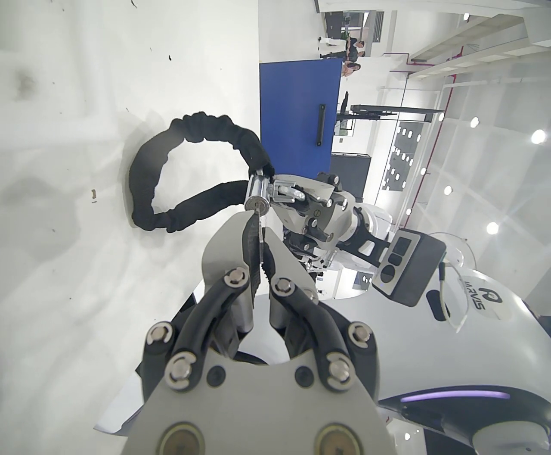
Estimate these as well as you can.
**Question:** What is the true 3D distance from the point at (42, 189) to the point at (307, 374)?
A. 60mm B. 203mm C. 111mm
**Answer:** B

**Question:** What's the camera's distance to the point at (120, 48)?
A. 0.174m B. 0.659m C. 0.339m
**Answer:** A

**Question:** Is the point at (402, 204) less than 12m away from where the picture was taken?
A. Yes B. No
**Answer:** A

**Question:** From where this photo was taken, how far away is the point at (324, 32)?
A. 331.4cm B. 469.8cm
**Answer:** B

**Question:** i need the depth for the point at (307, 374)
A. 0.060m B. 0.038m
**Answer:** A

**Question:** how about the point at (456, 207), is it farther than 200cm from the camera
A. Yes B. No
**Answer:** A

